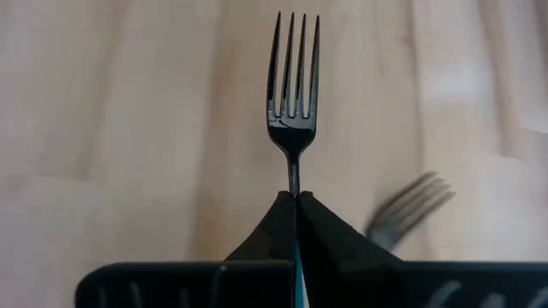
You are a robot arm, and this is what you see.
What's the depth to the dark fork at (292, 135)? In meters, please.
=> The camera is 0.11 meters from the dark fork at (292, 135).
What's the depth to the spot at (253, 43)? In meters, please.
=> The camera is 0.16 meters from the spot at (253, 43).
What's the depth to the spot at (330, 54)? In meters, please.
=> The camera is 0.17 meters from the spot at (330, 54).
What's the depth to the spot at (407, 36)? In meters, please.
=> The camera is 0.20 meters from the spot at (407, 36).
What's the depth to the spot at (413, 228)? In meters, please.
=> The camera is 0.16 meters from the spot at (413, 228).
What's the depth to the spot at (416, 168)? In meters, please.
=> The camera is 0.17 meters from the spot at (416, 168).
